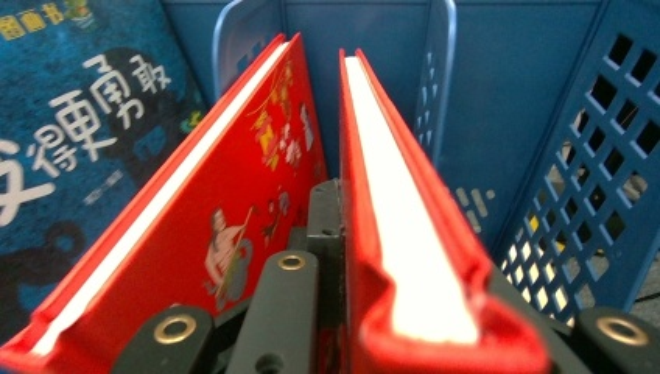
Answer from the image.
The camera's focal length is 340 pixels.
Input: camera-to-pixel (266, 226) minus camera-to-pixel (196, 270)? (Unit: centimetres) Return JSON.
Output: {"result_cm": 5.1}
Input: How far is it from pixel (291, 296) over to pixel (196, 270)? (Unit: centimetres) Return JSON.
Output: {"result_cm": 3.8}
Input: Pixel (291, 296) is how far from the camera? (Unit: centimetres) Return JSON.
Output: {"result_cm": 6.1}
Input: Is it pixel (559, 108) or pixel (98, 111) that's farther from the camera? Return JSON.
Output: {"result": "pixel (559, 108)"}
Input: How far is pixel (134, 52) from pixel (98, 111)? (Unit: centimetres) Return JSON.
Output: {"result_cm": 4.0}
